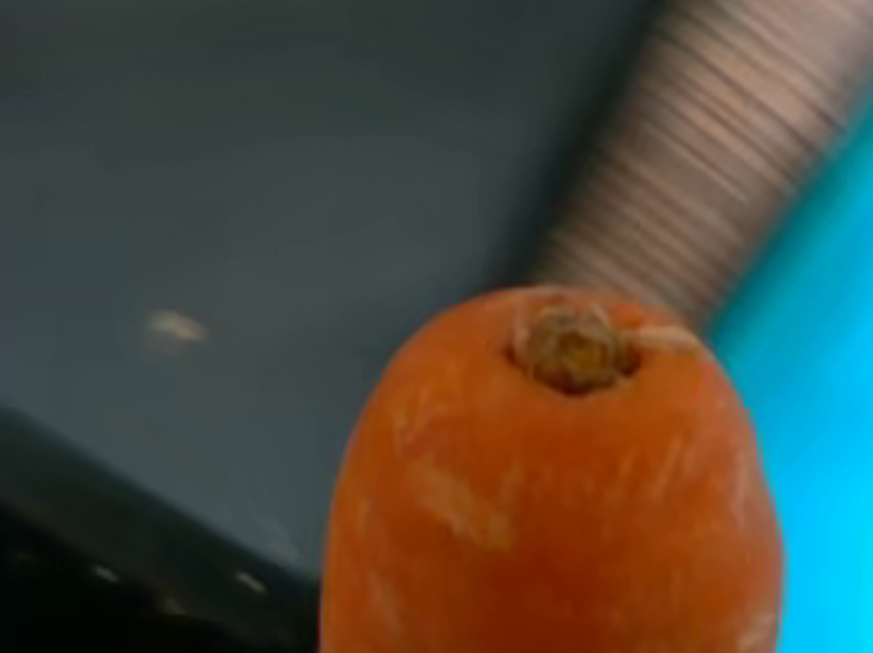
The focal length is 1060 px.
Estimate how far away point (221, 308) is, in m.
0.196
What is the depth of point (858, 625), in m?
0.191
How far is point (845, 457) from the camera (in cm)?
18.6
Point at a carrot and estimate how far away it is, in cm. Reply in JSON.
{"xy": [554, 535], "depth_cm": 6.8}
